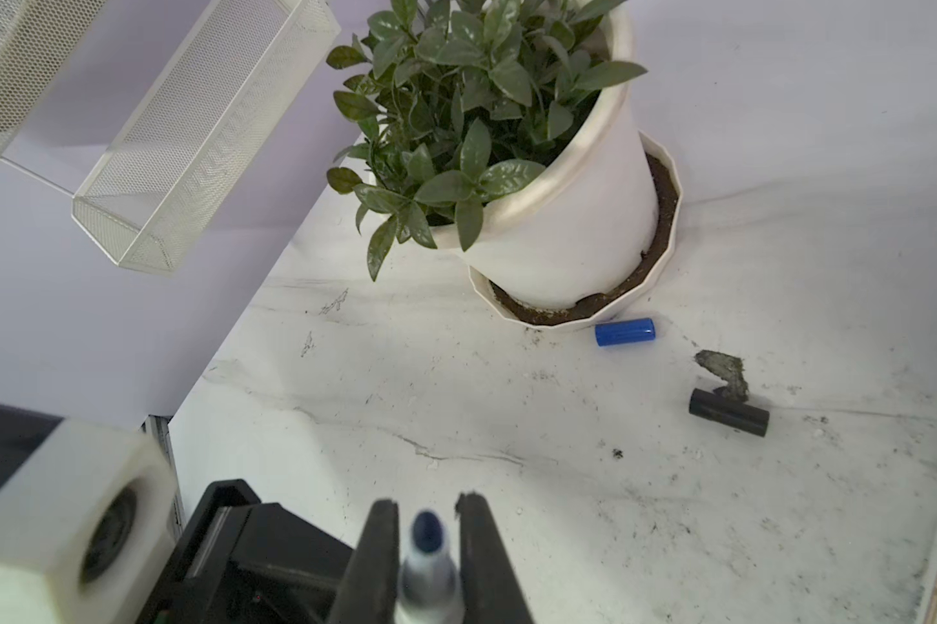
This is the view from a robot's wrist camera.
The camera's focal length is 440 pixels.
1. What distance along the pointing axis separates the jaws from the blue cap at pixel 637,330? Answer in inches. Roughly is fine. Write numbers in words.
seven inches
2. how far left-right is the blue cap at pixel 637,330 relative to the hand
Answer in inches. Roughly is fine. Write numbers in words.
right five inches
